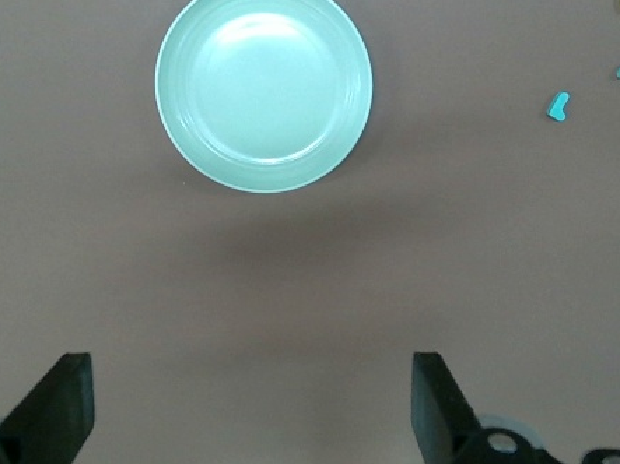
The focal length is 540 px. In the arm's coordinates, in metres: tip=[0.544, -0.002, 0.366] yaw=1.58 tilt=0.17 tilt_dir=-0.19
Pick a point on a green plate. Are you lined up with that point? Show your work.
Green plate: at (263, 69)
Where the gripper would land: (289, 130)
Error right in the image ~ -0.023 m
Error up in the image ~ 0.057 m
Image right, in the arm's axes = (cos(yaw), sin(yaw)) = (cos(1.58), sin(1.58)) = (-0.009, 1.000)
Image up, in the arm's axes = (-sin(yaw), cos(yaw)) = (-1.000, -0.009)
Move = error right * image right + error up * image up = -0.023 * (-0.009, 1.000) + 0.057 * (-1.000, -0.009) = (-0.057, -0.024) m
Goal = tip + move = (0.544, -0.002) + (-0.057, -0.024) = (0.487, -0.026) m
Length of the move = sqrt((-0.057)**2 + (-0.024)**2) = 0.062 m
Lined up (within 0.02 m)? 0.062 >= 0.02, so no
